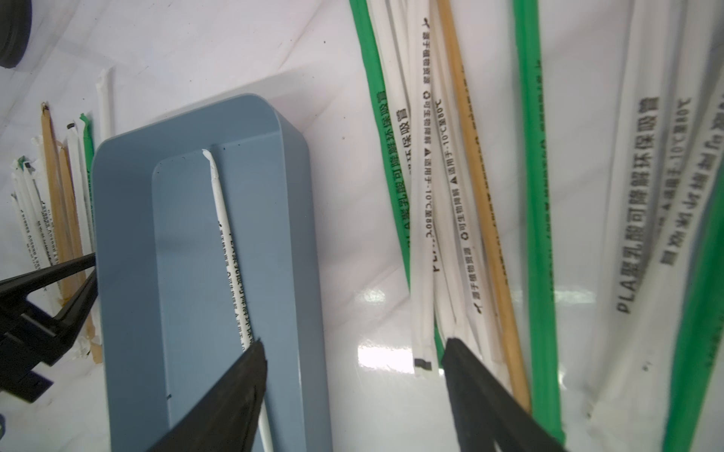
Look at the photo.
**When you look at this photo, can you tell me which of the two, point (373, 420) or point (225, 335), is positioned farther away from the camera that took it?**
Point (225, 335)

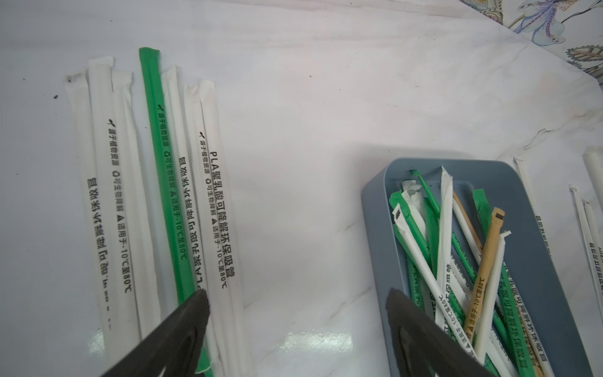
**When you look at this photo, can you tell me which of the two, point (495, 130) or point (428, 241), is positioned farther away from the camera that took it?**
Point (495, 130)

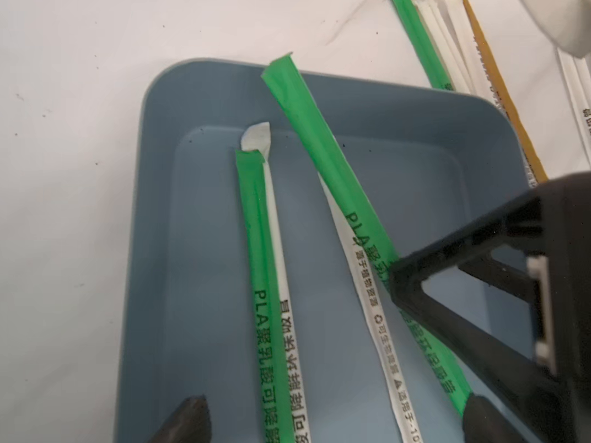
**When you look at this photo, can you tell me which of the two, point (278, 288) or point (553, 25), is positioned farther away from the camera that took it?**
Point (278, 288)

